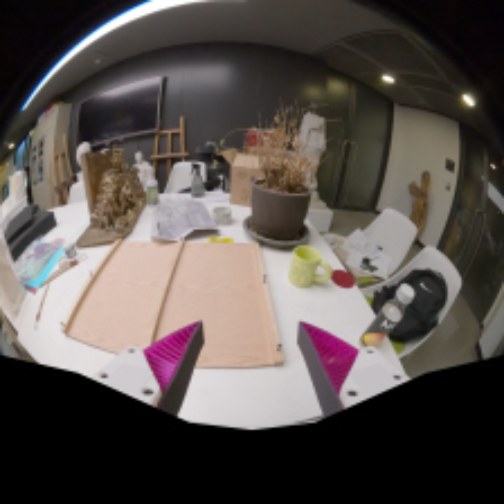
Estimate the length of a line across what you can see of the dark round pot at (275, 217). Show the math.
Physical size: about 18.7 cm
Edge pixels: (253, 209), (304, 218)
Size in pixels = sqrt((304 - 253)^2 + (218 - 209)^2) = 52 px
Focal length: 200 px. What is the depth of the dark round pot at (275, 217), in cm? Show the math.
Distance = focal length * physical size / size in pixels = 200 * 18.7 / 52 = 71.9 cm
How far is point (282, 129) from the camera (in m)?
0.631
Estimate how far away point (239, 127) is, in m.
2.220
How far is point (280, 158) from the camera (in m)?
0.681
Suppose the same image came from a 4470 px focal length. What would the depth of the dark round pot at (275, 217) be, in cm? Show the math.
Distance = focal length * physical size / size in pixels = 4470 * 18.7 / 52 = 1607.5 cm
